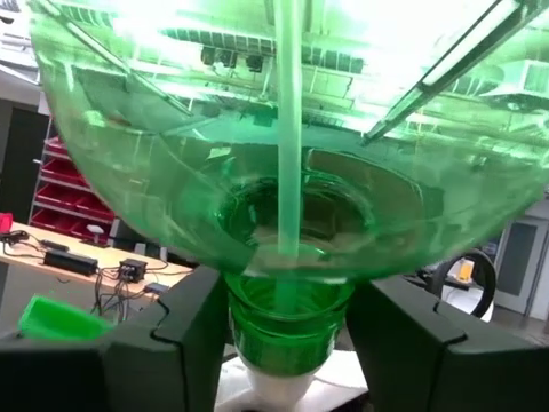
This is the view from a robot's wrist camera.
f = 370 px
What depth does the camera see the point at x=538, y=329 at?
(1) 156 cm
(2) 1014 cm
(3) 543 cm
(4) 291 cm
3
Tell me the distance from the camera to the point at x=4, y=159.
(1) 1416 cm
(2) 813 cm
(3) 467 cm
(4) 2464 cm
3
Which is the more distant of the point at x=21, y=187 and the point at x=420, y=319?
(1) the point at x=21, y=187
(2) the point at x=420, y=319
1
